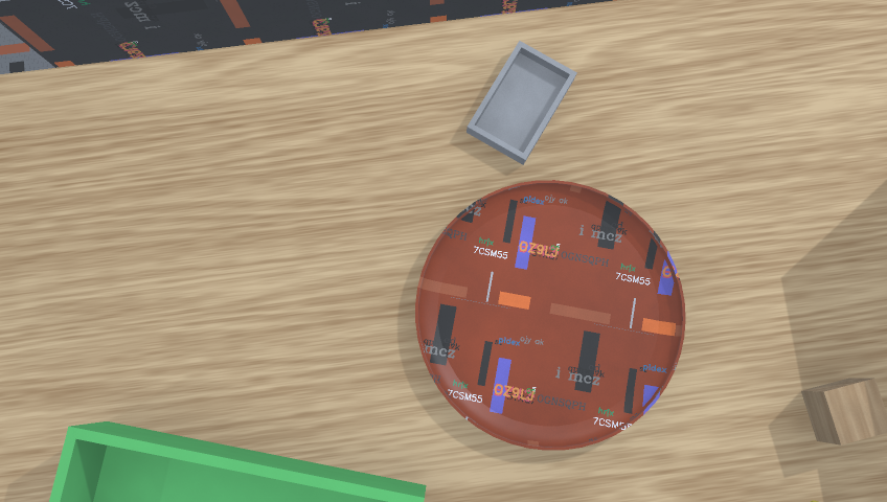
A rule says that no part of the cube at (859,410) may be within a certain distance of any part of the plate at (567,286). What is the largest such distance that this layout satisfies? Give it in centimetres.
9.0 cm.
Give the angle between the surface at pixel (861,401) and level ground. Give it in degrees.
0°.
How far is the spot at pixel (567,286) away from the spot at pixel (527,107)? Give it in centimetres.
13.3 cm.
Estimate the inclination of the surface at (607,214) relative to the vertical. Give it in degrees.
68°.
